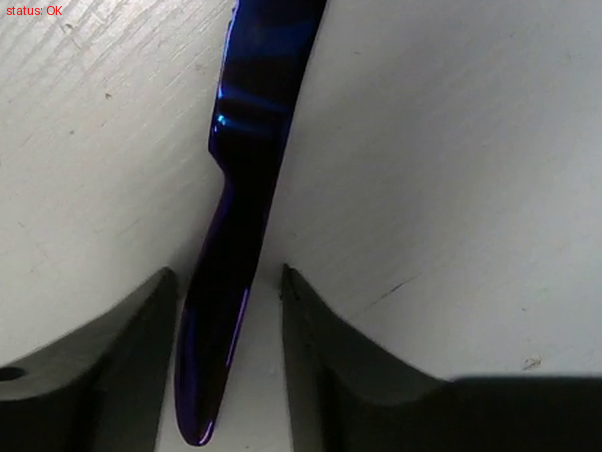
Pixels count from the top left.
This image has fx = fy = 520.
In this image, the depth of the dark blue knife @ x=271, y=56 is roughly 11.9 centimetres.
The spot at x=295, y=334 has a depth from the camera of 11.2 centimetres.
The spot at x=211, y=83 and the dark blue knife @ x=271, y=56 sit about 1.6 centimetres from each other.
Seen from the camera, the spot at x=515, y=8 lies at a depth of 12.0 centimetres.
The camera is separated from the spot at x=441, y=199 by 14.0 centimetres.
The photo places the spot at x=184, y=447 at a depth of 17.6 centimetres.
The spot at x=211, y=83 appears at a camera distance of 12.3 centimetres.
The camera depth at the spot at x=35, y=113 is 12.3 centimetres.
